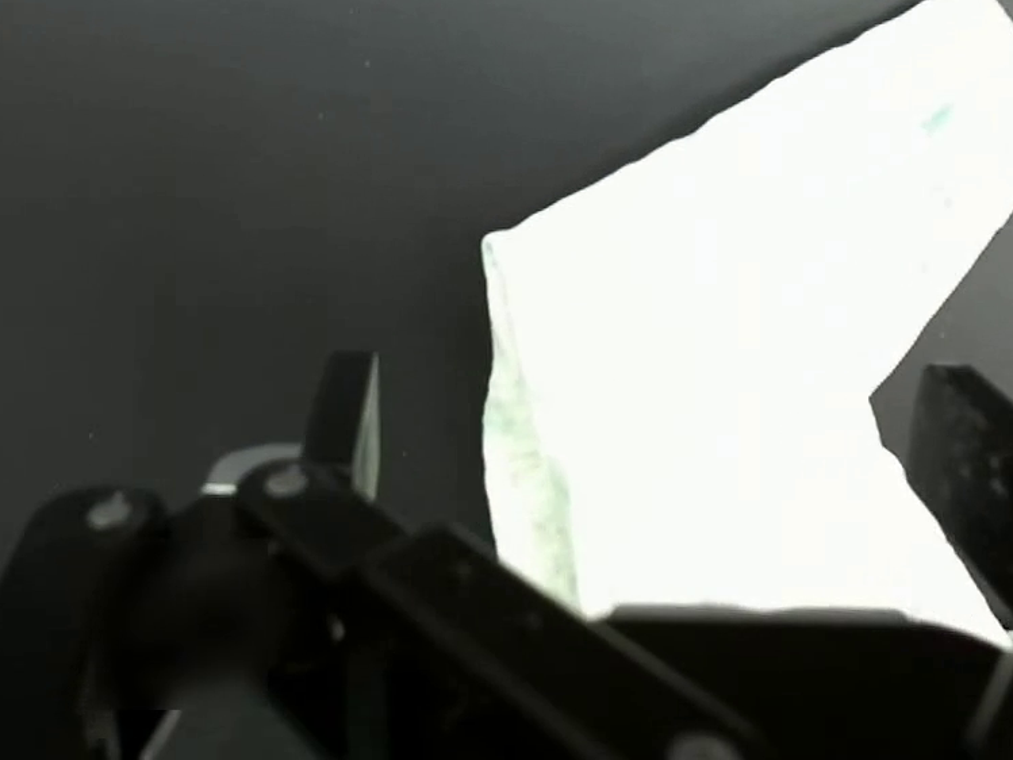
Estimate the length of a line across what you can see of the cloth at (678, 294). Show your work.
True size ≈ 13.2 cm
Edges: (487, 282), (935, 312)
Size in pixels = √((935 - 487)² + (312 - 282)²) = 449 px
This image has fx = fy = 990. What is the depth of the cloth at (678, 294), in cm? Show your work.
Distance = focal length · true size / size in pixels = 990 · 13.2 / 449 = 29.1 cm
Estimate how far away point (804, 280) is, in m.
0.291
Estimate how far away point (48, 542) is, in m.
0.101
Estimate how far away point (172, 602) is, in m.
0.109
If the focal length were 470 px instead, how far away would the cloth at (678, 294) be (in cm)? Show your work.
Distance = focal length · true size / size in pixels = 470 · 13.2 / 449 = 13.8 cm
